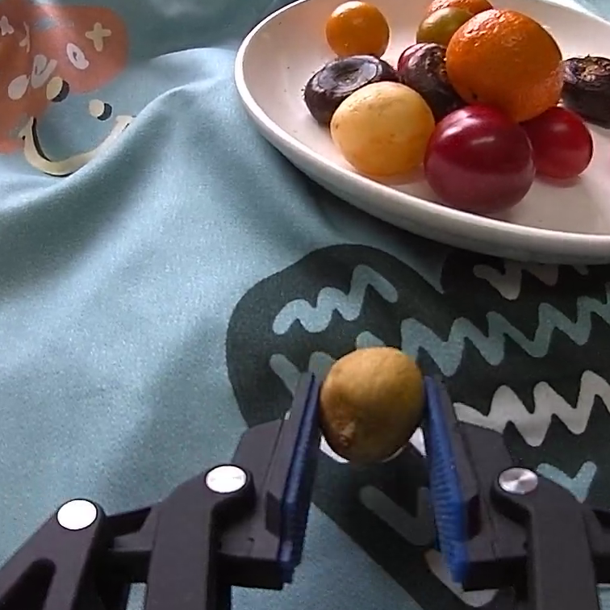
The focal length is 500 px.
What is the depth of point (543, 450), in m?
0.133
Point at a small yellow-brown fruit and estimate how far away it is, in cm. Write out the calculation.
Pixel: (371, 404)
Endpoints: (319, 409), (424, 401)
Size in the image = √((424 − 319)² + (409 − 401)²) = 105 px
True size ≈ 2.4 cm
Depth = focal length × true size ÷ size in the image = 500 × 2.4 ÷ 105 = 11.4 cm
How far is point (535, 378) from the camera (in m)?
0.143
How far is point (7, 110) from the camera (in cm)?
21.5
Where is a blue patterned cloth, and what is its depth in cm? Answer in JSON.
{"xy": [6, 313], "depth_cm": 14.6}
